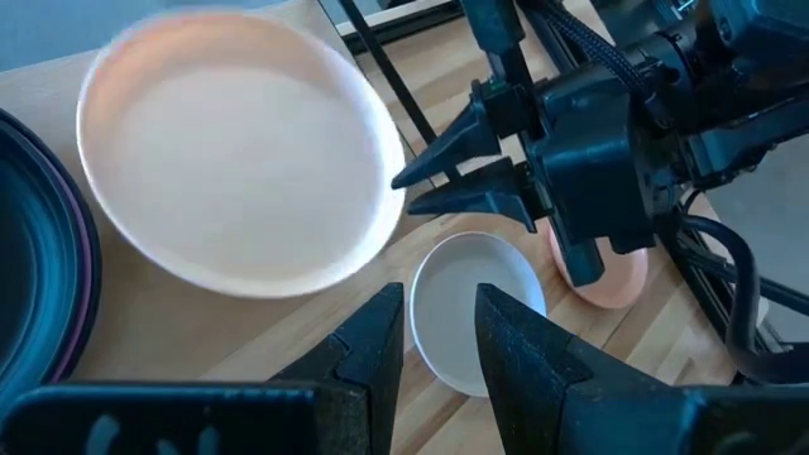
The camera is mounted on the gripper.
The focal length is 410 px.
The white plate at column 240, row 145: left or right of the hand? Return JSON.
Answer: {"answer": "left"}
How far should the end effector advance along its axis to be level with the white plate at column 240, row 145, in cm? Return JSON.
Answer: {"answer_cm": 17.1}
